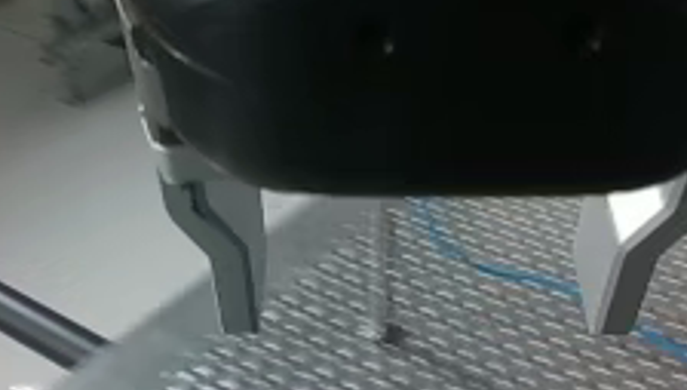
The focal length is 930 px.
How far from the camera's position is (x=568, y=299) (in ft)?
1.907

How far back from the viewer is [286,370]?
0.539 m

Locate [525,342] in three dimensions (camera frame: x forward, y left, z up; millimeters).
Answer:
(551, -109, -88)

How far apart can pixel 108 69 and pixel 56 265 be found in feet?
2.509

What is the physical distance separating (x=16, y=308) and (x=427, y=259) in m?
0.282

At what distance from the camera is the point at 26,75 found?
8.203 feet

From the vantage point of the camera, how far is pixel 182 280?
68.29 inches

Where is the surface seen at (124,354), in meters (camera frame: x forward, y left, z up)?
(0.556, 0.132, -0.096)

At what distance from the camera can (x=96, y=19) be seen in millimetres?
2301

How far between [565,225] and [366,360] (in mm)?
192

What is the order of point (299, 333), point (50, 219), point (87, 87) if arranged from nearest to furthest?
point (299, 333), point (50, 219), point (87, 87)

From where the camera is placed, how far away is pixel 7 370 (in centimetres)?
158.2

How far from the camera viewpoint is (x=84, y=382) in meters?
0.537

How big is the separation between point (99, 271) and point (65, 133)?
57.0 cm

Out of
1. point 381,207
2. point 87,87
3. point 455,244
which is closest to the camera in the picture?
point 381,207

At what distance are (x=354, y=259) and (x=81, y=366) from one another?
7.44 inches

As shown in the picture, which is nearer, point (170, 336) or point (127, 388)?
point (127, 388)

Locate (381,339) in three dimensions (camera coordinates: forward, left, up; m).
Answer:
(0.558, -0.023, -0.087)

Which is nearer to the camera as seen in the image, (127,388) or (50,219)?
(127,388)

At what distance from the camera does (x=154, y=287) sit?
5.648 feet

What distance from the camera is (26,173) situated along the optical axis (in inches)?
82.04

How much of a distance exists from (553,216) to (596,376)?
0.527 ft

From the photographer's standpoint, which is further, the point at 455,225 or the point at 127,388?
the point at 455,225
